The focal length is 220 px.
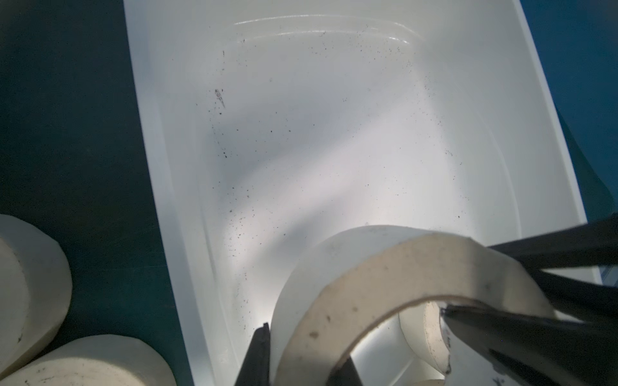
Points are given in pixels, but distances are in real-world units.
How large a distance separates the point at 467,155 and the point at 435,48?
13.3cm

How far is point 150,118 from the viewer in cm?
11.2

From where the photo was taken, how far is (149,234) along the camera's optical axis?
181 millimetres

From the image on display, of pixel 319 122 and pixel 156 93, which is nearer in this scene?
pixel 156 93

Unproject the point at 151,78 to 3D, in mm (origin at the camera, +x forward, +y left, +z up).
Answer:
(114, 82, 60)

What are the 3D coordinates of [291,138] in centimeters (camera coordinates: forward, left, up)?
(21.8, 1.5, 5.8)

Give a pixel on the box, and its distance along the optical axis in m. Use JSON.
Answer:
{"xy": [301, 133], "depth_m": 0.221}

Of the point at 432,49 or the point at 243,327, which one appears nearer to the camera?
the point at 243,327

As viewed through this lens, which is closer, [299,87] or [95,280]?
[95,280]

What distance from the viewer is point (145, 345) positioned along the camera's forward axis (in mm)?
172

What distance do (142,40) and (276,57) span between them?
0.429ft

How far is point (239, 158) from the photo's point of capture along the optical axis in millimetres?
203

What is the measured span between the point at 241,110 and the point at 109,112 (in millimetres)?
107

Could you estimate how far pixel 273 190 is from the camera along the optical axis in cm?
20.9

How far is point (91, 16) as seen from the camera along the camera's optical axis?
18.4cm

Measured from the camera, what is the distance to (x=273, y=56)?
0.718 ft

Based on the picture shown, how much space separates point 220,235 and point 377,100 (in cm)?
21.6

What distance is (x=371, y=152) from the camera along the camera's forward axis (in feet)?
0.788
